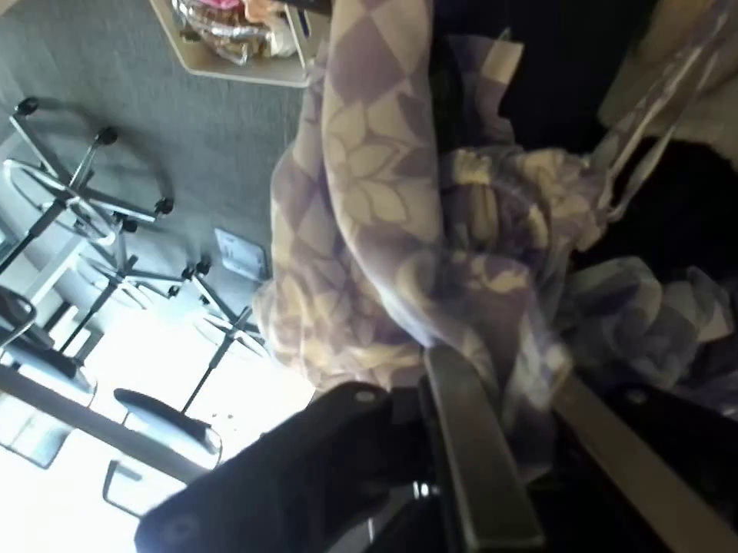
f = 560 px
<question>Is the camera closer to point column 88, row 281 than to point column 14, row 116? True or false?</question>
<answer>false</answer>
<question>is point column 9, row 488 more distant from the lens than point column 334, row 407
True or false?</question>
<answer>true</answer>
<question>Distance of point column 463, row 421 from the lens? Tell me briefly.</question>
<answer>0.10m.</answer>
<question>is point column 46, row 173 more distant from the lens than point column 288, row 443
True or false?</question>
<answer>true</answer>
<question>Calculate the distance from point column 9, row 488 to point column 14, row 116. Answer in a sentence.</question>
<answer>The distance is about 2.36m.</answer>
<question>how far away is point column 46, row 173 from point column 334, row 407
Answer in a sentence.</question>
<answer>The distance is about 2.81m.</answer>
